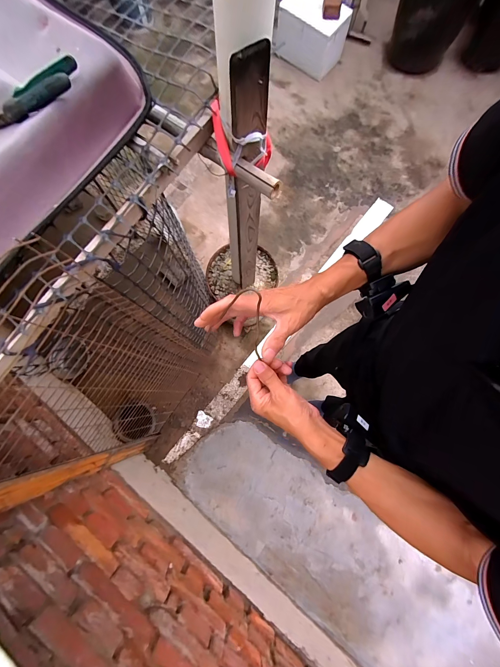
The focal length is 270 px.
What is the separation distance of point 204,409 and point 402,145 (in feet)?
6.09

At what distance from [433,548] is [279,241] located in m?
1.44

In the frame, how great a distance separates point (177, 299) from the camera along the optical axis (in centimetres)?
73.6

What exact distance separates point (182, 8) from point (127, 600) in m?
1.23

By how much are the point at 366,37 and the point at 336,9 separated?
1.423 ft

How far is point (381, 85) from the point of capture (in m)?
1.74

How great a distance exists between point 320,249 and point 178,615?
1.57 m

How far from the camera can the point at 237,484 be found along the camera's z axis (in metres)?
1.21

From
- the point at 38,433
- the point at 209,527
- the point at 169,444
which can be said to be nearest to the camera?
the point at 38,433

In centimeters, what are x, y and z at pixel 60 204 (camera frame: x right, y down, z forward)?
(-28.6, -19.2, 41.9)

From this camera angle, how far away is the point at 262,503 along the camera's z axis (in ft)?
3.91

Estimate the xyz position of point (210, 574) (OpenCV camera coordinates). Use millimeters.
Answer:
(-138, 848, 899)

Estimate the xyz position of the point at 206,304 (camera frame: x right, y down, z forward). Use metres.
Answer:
(-0.159, -0.100, 0.990)

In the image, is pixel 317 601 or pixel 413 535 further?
pixel 317 601

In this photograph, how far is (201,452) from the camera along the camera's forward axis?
1266 millimetres

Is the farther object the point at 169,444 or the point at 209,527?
the point at 169,444

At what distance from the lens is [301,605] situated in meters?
1.08

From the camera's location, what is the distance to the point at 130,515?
0.89m

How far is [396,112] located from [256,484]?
220.6 centimetres

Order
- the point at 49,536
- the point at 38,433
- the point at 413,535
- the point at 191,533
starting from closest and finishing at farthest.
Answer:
the point at 413,535, the point at 49,536, the point at 38,433, the point at 191,533

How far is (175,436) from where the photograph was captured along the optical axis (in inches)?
50.81

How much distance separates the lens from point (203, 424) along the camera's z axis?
1.31 metres

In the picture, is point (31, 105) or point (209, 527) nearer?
point (31, 105)
